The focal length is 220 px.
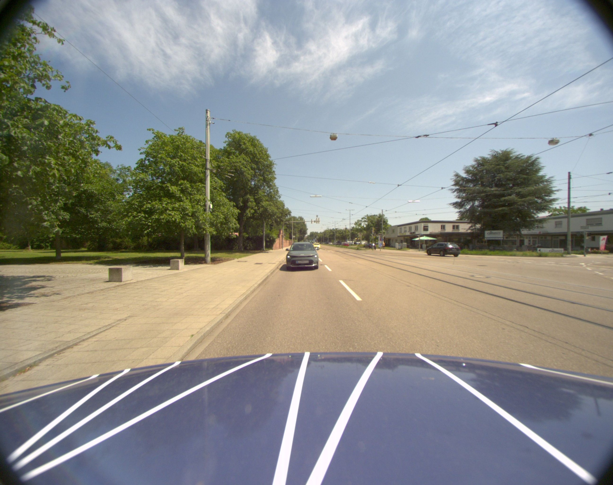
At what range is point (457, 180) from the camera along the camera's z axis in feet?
136

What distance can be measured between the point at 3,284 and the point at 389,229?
76.1 meters

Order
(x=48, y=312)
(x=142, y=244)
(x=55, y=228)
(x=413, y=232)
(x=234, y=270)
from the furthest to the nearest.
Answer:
(x=413, y=232), (x=142, y=244), (x=234, y=270), (x=55, y=228), (x=48, y=312)

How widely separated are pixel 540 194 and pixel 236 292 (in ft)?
170

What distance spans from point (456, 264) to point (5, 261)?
32.3 metres

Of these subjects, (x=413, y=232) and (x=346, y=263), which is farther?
(x=413, y=232)

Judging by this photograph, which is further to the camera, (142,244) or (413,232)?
(413,232)

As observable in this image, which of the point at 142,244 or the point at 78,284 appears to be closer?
the point at 78,284

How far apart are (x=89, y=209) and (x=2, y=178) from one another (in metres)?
15.4

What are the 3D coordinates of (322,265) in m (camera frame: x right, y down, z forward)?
(0.93, 1.34, 13.80)

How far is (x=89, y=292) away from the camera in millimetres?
6577

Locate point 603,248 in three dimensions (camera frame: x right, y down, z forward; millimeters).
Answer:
(51424, 596, 37398)

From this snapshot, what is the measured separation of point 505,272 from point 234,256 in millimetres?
20259

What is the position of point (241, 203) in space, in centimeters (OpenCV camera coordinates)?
(-721, -447, 2335)

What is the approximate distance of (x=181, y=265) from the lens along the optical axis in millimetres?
10980

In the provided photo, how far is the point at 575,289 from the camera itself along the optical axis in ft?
24.8

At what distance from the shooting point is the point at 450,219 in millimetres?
52402

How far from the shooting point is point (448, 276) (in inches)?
394

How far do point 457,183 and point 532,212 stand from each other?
11.9m

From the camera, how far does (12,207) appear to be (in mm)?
4985

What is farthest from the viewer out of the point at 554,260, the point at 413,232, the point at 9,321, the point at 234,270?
the point at 413,232

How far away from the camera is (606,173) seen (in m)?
11.3

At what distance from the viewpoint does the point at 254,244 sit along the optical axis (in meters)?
31.7
